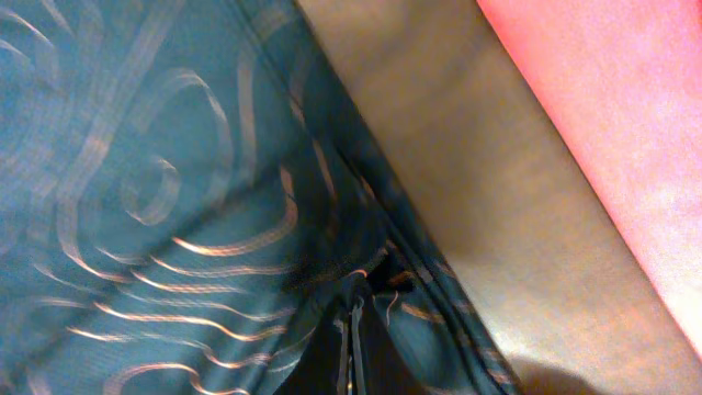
What is the two-direction offset between the gripper axis and the patterned cloth near [203, 199]? No need to be exact.
5 cm to the left, 2 cm up
What's the along-axis gap between the gripper tips and the patterned cloth near [203, 199]? No need to be exact.
roughly 5 cm
